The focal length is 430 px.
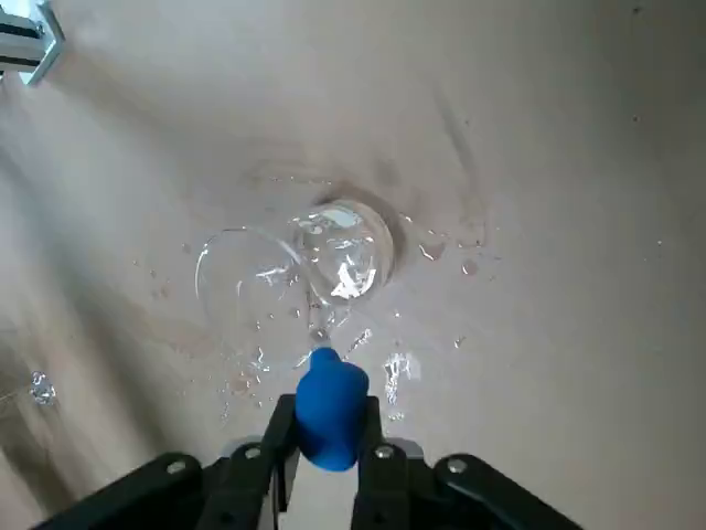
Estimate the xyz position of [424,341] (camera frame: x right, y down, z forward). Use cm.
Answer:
(5.6, 6.0, 34.5)

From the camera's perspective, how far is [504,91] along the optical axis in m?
0.268

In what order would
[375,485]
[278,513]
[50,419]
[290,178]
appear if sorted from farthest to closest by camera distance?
[50,419] → [290,178] → [278,513] → [375,485]

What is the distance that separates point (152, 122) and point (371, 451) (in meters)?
0.403

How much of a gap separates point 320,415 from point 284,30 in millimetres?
298

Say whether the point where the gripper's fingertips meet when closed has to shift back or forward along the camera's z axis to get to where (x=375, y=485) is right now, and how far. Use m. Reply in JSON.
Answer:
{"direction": "back", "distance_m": 0.062}

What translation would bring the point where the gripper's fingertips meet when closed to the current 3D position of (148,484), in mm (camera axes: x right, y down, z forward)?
(-38, -5, -60)

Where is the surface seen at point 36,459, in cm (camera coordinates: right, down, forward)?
(-56.0, 34.1, 74.9)

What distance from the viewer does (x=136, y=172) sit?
1.433 ft

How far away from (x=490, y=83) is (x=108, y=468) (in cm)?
72.6

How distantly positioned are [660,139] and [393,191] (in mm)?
166

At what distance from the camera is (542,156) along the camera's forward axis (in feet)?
0.884

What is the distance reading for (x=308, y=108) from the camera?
33.2 centimetres

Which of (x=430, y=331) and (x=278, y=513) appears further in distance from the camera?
(x=430, y=331)

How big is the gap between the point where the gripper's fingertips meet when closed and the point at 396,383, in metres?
0.221

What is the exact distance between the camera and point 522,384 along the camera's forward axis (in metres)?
0.318

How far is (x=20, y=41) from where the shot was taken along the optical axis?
1.380 ft

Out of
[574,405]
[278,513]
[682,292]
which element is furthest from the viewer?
[574,405]

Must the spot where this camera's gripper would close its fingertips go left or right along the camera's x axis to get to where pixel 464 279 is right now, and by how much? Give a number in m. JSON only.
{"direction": "right", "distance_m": 0.090}

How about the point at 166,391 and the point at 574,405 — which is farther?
the point at 166,391

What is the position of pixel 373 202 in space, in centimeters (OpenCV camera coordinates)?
(1.5, -5.0, 33.0)

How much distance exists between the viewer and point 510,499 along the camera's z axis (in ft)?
0.292

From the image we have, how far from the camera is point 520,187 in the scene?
280 millimetres

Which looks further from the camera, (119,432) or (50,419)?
(50,419)

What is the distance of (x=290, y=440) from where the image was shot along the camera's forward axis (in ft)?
0.426

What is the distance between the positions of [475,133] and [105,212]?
0.410 meters

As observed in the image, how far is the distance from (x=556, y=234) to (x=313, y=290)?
20.0 cm
